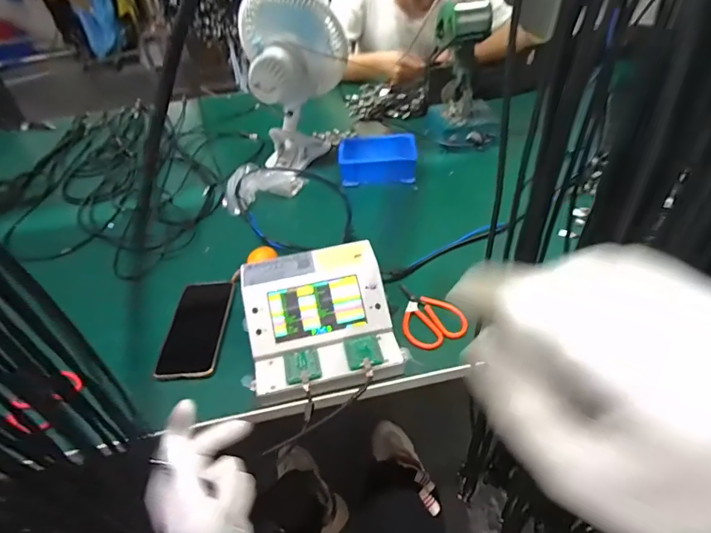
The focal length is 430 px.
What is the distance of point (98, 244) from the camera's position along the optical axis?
739mm

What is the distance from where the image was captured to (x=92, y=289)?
64.3cm

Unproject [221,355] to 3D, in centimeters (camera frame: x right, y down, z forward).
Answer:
(-16.9, 11.3, 54.0)

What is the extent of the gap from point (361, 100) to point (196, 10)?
0.928 m

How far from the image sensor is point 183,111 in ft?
3.686

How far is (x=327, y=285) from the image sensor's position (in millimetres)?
530

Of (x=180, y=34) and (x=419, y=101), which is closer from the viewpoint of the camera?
(x=419, y=101)

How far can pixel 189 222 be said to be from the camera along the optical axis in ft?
2.517

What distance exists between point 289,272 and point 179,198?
0.411 m

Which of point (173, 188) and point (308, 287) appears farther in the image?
point (173, 188)

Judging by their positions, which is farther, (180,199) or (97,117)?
(97,117)

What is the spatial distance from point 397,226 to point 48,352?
692mm

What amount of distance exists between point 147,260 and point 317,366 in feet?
1.238

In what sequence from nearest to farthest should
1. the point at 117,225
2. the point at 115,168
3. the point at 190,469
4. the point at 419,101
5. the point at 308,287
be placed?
the point at 190,469
the point at 308,287
the point at 117,225
the point at 115,168
the point at 419,101

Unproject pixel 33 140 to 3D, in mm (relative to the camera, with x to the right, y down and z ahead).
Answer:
(-771, -301, 1033)

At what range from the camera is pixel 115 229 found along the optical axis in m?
0.775

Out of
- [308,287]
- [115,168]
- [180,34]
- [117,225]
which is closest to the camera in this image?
[308,287]

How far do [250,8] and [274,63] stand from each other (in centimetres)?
12.4

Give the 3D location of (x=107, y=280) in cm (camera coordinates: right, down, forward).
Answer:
(-38.2, 2.1, 66.0)

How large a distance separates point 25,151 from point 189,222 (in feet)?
1.818

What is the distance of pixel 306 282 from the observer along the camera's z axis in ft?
1.737

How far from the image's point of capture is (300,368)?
488 mm

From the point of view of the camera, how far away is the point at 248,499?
0.382 m
